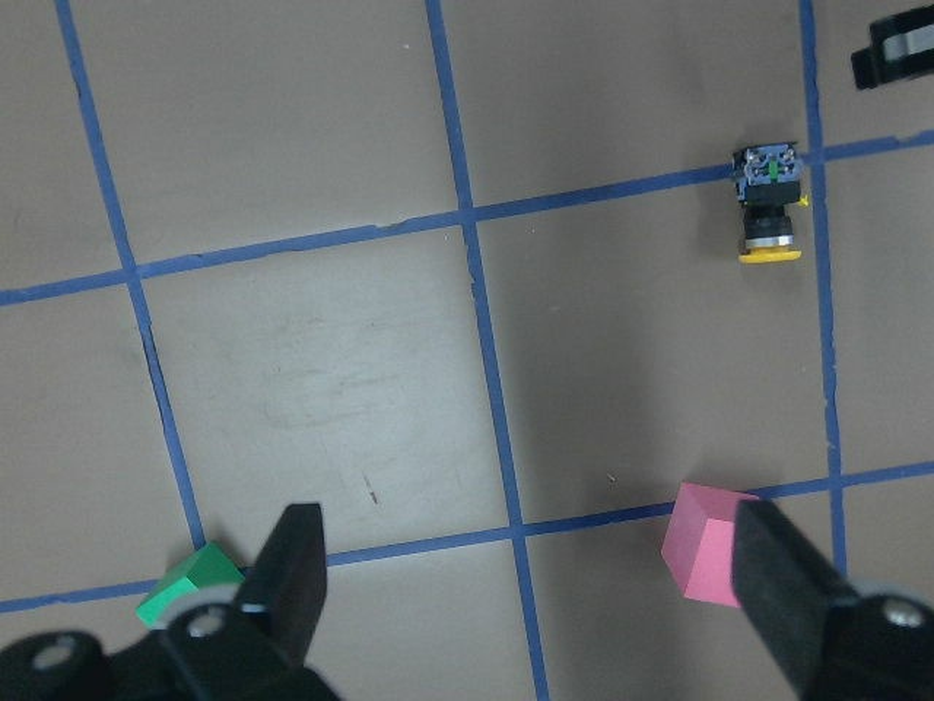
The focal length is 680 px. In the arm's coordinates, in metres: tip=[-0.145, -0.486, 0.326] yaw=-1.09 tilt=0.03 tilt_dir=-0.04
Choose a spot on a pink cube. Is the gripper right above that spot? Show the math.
Pink cube: pixel (698, 539)
Spot straight below the gripper: (499, 320)
Gap right in the image ~ 0.128 m
Gap up in the image ~ -0.139 m
Image right, in the arm's axes = (cos(yaw), sin(yaw)) = (cos(-1.09), sin(-1.09)) = (0.462, -0.887)
Image up, in the arm's axes = (-sin(yaw), cos(yaw)) = (0.887, 0.462)
Move = gap right * image right + gap up * image up = 0.128 * (0.462, -0.887) + (-0.139) * (0.887, 0.462) = (-0.064, -0.178) m
Goal = tip + move = (-0.145, -0.486) + (-0.064, -0.178) = (-0.209, -0.664) m
Distance to move = sqrt((-0.064)**2 + (-0.178)**2) = 0.189 m
Lined up (within 0.02 m)? 0.189 >= 0.02, so no
